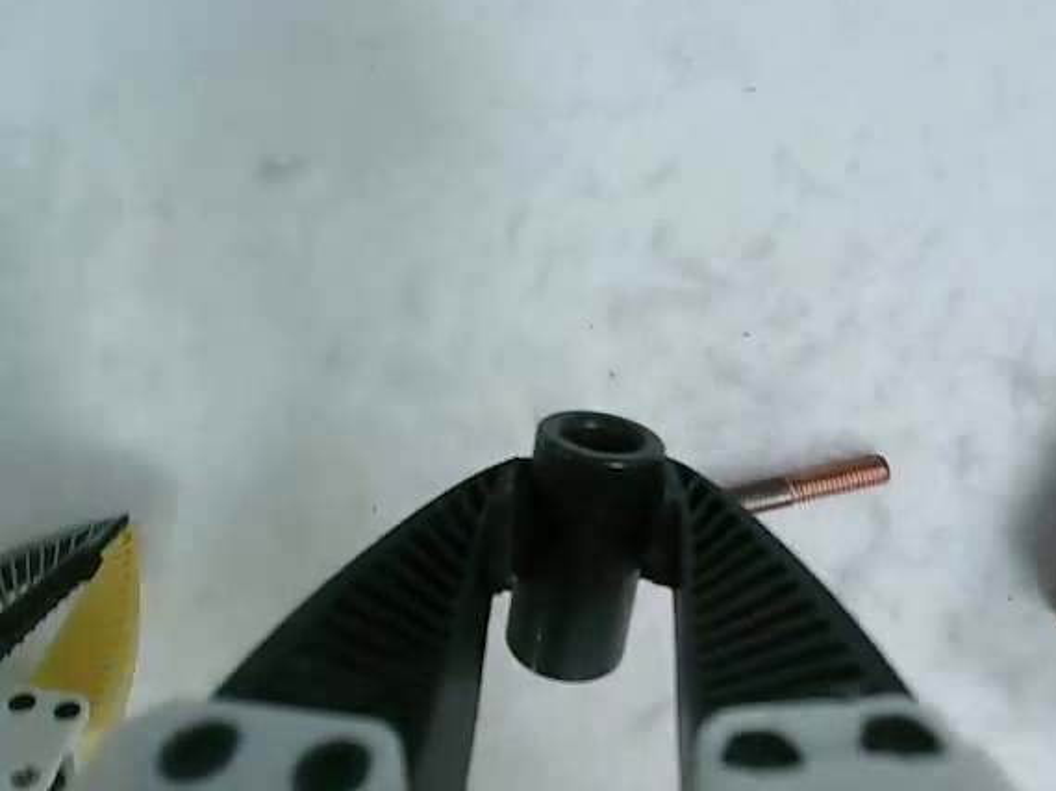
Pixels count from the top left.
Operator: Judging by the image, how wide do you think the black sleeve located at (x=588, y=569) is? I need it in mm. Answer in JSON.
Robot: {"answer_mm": 20}
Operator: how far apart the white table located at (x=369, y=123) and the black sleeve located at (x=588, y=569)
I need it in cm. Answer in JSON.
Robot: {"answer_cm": 17.4}
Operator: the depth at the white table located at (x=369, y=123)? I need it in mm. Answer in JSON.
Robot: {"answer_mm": 249}
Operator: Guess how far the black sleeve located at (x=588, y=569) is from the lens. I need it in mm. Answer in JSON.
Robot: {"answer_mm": 123}
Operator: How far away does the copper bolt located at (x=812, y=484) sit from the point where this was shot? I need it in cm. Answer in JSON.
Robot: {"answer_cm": 24.0}
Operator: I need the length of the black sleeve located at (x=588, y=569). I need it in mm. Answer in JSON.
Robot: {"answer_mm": 41}
